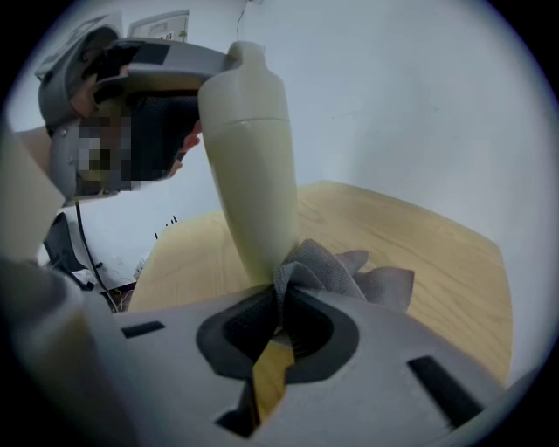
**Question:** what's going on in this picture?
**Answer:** a gripper's black fingers are at a grey cloth on a light wooden table, while another gripper holds a cream container above it.

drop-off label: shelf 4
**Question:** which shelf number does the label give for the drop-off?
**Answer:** shelf 4

**Question:** Along the viewing direction, how far away is pixel x=318, y=196? Tell me briefly.
**Answer:** 14.2 inches or so.

**Question:** How much extra distance from the camera does the grey cloth near x=336, y=266 have compared with the cream drink container near x=253, y=174? Tell me briefly.
**Answer:** About 1.2 inches.

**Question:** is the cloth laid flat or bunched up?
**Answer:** bunched up

**Question:** Please give distance of the grey cloth near x=336, y=266 from the cream drink container near x=253, y=174. Tell me briefly.
**Answer:** My estimate is 3.9 inches.

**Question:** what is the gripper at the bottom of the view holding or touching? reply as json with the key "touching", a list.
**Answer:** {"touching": ["grey cloth"]}

